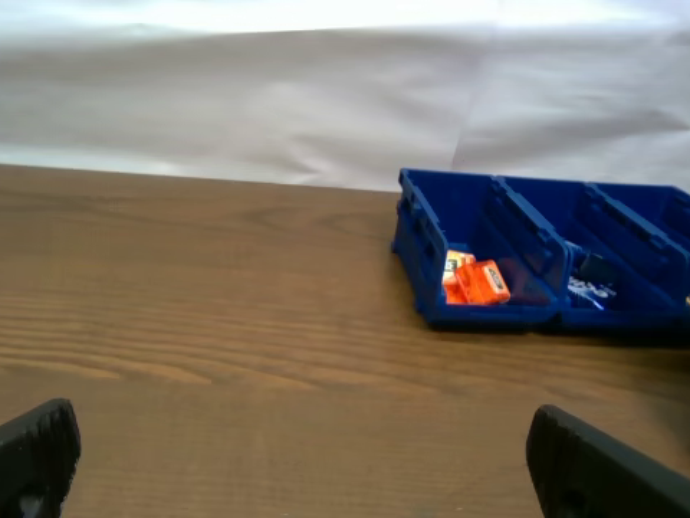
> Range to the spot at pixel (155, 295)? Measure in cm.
Roughly 38.7 centimeters
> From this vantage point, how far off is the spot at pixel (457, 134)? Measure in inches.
Roughly 23.5 inches
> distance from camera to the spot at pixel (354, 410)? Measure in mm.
Roughly 315 millimeters
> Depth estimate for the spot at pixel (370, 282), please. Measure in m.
Roughly 0.449 meters
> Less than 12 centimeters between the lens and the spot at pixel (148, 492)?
No
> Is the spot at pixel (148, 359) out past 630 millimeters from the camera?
No
